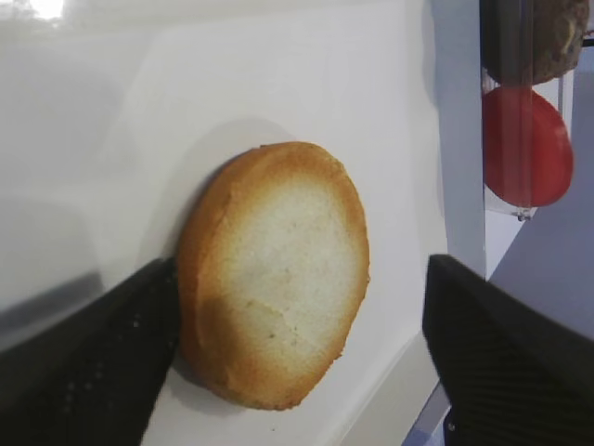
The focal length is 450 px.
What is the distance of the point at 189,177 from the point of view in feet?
0.468

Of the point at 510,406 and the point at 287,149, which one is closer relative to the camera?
the point at 510,406

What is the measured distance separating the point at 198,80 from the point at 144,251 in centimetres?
5.4

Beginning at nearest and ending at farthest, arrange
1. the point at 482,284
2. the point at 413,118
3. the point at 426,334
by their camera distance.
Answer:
1. the point at 482,284
2. the point at 426,334
3. the point at 413,118

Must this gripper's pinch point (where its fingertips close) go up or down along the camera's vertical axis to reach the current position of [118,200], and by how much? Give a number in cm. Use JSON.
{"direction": "up", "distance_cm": 2.8}

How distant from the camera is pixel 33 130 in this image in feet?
0.347

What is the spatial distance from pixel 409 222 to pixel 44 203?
0.211m

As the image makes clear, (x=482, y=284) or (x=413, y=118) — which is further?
(x=413, y=118)

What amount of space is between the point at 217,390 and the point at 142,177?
0.071m

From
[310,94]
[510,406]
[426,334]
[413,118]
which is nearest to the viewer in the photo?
[510,406]

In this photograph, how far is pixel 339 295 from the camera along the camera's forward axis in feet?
0.605

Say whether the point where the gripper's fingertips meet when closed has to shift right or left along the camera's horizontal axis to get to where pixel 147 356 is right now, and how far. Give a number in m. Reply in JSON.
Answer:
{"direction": "left", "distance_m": 0.034}

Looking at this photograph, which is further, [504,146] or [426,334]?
[504,146]

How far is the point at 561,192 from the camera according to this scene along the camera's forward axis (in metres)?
0.291

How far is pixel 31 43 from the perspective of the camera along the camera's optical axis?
10.3 centimetres

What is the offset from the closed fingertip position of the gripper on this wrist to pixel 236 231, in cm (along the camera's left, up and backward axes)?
(2.0, 1.9, -1.7)

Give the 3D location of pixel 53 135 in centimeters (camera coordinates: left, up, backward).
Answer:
(5.8, 1.6, -10.9)

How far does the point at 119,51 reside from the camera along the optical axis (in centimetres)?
12.0

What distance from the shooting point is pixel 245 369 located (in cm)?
14.5

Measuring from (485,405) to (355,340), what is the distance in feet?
0.502

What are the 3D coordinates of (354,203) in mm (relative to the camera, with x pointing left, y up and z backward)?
(-23, 0, -188)

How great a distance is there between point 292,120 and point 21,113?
0.097 metres

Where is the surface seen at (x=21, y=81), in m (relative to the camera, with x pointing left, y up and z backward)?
(0.062, 0.027, -0.103)

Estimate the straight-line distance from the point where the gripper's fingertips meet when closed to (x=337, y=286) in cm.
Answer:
6.3

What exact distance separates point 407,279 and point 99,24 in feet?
0.743

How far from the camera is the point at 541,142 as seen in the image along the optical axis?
282 millimetres

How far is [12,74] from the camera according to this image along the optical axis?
10.1 centimetres
